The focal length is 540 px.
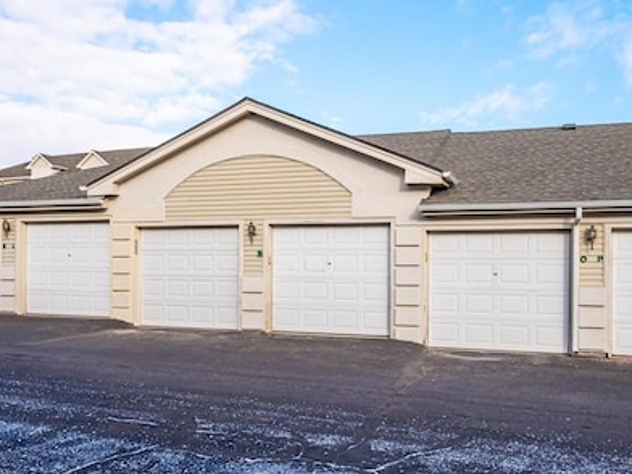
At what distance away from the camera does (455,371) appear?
28.0 feet

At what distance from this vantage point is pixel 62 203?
1332cm

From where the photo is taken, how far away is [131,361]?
9.04 metres

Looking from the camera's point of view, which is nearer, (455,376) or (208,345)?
(455,376)

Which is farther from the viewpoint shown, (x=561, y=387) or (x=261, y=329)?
(x=261, y=329)

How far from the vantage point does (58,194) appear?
1390 centimetres

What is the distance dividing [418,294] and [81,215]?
8.38 meters

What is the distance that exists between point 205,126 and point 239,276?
11.3ft

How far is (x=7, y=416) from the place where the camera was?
20.2 ft

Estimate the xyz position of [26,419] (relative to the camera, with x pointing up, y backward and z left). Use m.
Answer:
(-1.99, -6.05, 3.15)

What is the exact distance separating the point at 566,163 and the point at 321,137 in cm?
541

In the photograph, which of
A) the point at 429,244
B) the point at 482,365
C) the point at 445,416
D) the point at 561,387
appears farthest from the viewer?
the point at 429,244

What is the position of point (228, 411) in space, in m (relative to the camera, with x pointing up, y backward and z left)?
(-2.02, -6.34, 1.01)

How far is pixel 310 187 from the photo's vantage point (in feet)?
37.5

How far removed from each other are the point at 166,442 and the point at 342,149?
7.28 meters

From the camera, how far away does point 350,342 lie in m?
10.8

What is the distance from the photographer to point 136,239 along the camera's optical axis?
12806 mm

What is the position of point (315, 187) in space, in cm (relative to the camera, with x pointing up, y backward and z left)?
(105, -1139, 1)

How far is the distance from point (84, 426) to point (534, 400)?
537cm

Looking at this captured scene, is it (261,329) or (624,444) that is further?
(261,329)

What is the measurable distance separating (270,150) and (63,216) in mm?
5655

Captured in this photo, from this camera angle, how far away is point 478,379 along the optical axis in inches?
316

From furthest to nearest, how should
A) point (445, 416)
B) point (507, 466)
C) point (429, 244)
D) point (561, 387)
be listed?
point (429, 244) → point (561, 387) → point (445, 416) → point (507, 466)
